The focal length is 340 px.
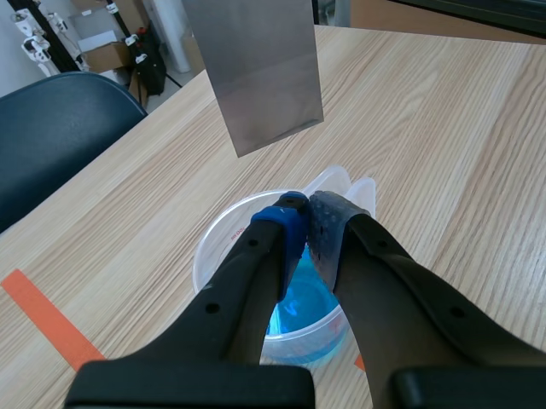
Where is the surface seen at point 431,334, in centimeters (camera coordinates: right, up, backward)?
(3.0, -2.4, -6.5)

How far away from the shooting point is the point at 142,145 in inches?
16.68

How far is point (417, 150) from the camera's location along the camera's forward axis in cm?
32.7

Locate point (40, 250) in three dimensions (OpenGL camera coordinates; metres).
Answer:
(-0.241, -0.041, -0.341)

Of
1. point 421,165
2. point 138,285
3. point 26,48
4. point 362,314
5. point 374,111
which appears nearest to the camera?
point 362,314

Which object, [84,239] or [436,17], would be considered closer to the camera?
[84,239]

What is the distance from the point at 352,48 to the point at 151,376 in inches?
20.26

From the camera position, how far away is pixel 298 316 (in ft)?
0.754

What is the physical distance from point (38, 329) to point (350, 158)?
32.1cm

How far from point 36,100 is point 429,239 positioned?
49.3cm

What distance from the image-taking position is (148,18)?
6.966 ft

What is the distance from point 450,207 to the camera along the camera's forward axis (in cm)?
27.9

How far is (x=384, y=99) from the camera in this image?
1.271 feet

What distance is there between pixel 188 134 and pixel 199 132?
1.5cm

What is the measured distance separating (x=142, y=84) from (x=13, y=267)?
176.5 cm

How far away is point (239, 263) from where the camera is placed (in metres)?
0.081

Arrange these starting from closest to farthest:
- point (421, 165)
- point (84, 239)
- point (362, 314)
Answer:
point (362, 314) → point (421, 165) → point (84, 239)

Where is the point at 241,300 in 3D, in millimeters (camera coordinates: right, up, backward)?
(-7, -19, -70)

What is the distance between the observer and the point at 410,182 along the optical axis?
0.997ft

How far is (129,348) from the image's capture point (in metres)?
0.256

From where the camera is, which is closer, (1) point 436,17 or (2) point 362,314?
(2) point 362,314

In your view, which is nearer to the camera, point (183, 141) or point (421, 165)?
point (421, 165)

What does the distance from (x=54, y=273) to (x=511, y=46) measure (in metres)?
0.571
